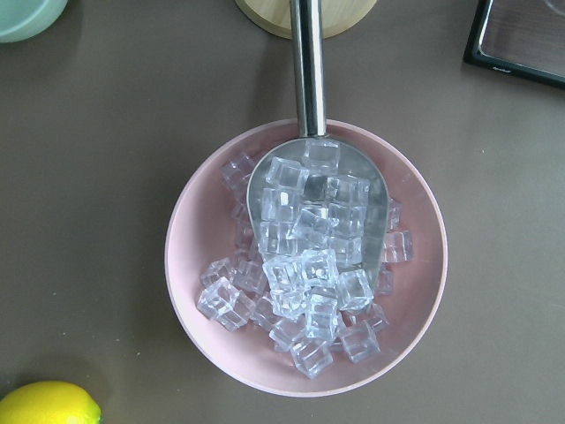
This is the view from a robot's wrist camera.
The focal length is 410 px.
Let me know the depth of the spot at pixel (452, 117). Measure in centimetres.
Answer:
37.8 cm
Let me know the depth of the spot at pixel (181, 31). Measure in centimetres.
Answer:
37.3 cm
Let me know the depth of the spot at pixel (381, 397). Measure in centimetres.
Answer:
39.7 cm
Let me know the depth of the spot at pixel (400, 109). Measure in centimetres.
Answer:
37.7 cm
